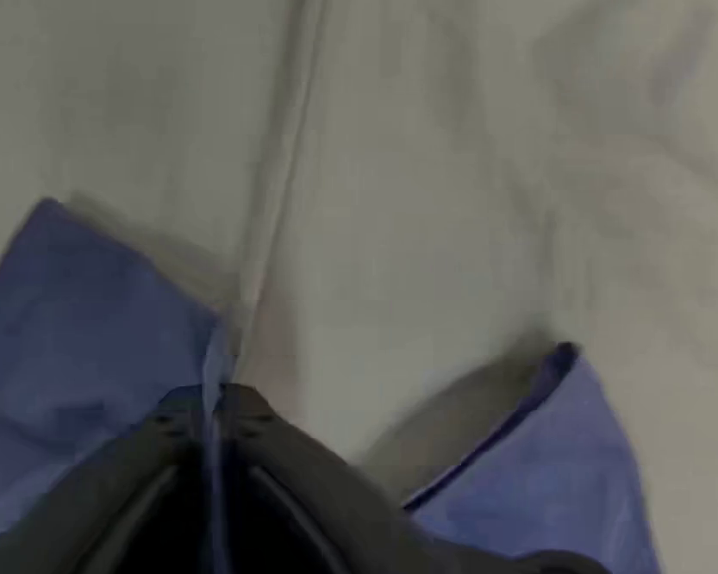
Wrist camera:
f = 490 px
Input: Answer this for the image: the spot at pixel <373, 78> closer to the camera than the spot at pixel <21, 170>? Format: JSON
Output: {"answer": false}
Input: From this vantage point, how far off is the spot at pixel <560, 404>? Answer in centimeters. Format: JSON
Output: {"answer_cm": 14.3}
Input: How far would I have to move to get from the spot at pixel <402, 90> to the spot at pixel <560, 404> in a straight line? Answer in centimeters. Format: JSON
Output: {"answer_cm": 11.5}
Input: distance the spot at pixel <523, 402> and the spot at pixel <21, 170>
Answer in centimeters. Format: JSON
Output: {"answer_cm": 17.6}
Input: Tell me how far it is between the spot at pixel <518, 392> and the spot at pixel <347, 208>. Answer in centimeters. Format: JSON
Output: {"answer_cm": 7.8}
